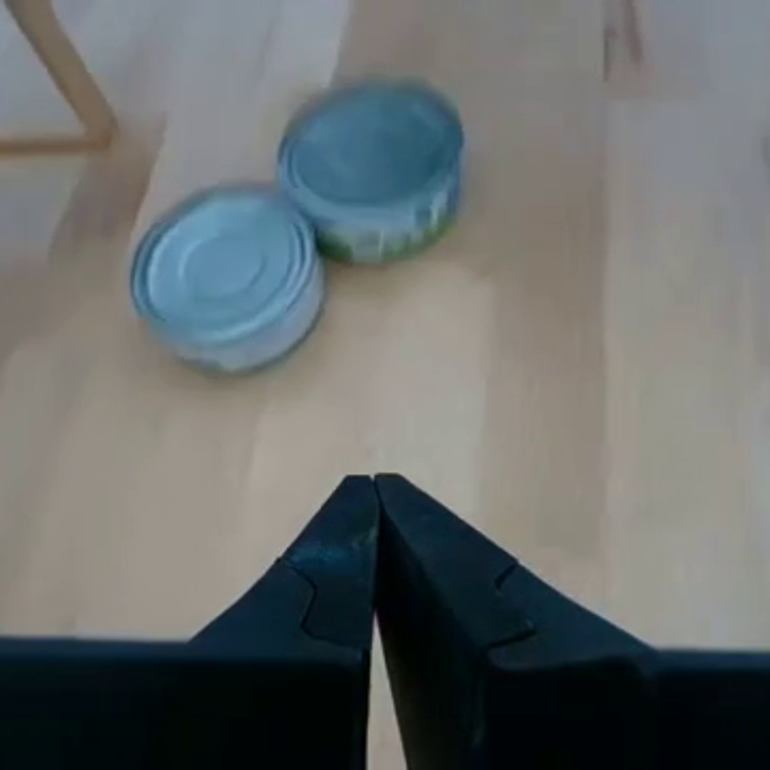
(1) Could you tell me the width of the green-labelled tin seen at 368,157? Round it.
Solution: 0.08 m
(2) What's the distance to the green-labelled tin seen at 368,157 from the camera position? Round it.
Solution: 0.31 m
